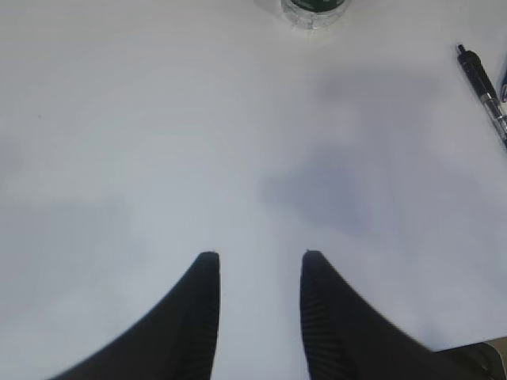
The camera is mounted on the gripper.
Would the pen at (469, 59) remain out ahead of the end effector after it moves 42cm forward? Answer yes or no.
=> No.
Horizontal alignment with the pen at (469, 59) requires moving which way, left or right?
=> Right.
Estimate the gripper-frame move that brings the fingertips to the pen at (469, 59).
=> 18.8cm right, 4.5cm up, 26.5cm forward.
